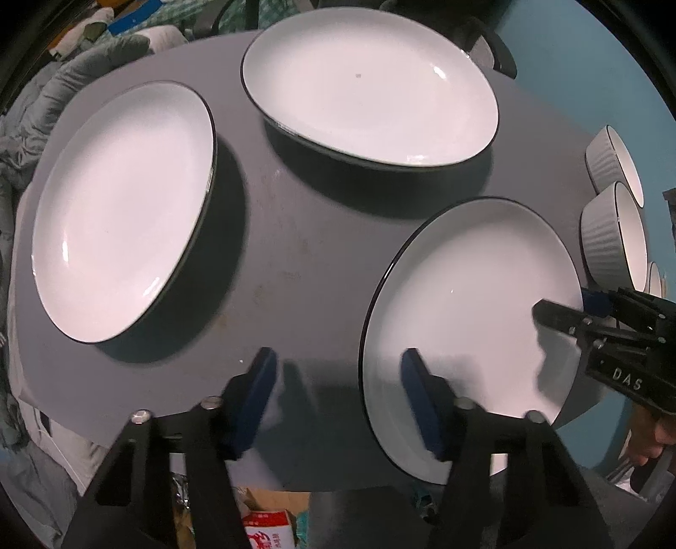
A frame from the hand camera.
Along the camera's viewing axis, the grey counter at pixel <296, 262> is 17.1 cm out.
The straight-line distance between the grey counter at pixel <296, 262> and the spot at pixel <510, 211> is 15.0 cm.
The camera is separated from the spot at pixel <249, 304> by 16.5 cm.
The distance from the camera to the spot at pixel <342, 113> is 16.1 cm.
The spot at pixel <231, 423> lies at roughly 6.7 cm from the camera.
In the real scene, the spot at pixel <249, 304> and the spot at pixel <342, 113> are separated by 15.2 cm, point to point.
